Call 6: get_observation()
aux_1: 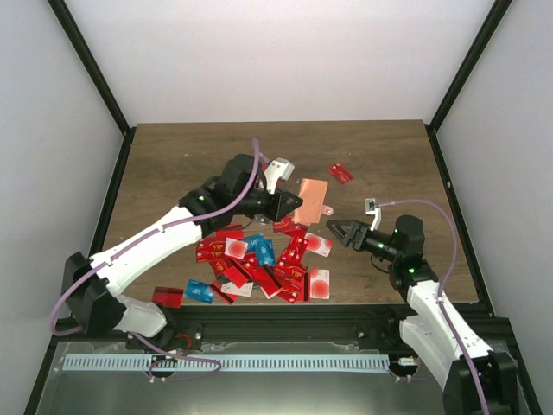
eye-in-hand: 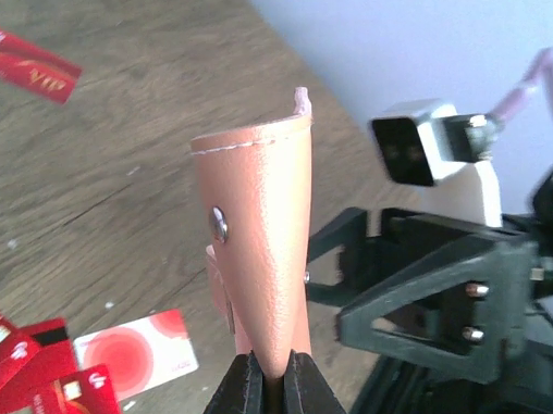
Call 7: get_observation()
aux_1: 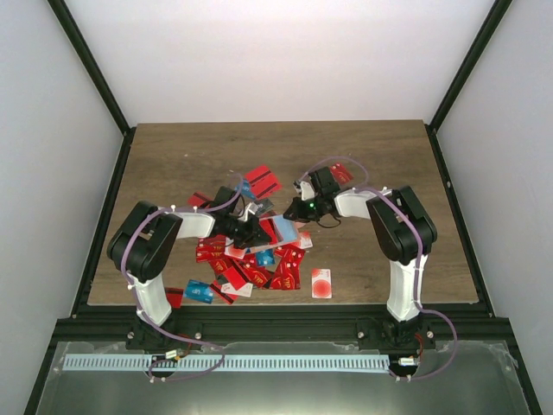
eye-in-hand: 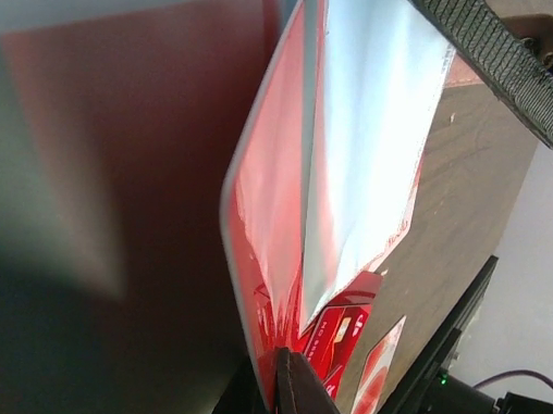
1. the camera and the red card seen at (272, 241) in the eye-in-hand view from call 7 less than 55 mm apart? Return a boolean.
False
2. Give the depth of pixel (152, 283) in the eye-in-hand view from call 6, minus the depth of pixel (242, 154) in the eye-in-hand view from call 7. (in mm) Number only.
278
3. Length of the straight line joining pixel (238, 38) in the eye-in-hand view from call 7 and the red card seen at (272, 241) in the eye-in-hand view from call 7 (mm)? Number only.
46
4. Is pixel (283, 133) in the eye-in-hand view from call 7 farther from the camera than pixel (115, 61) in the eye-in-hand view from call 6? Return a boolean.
False
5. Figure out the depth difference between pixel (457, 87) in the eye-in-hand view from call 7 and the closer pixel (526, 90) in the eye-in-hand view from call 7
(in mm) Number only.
88
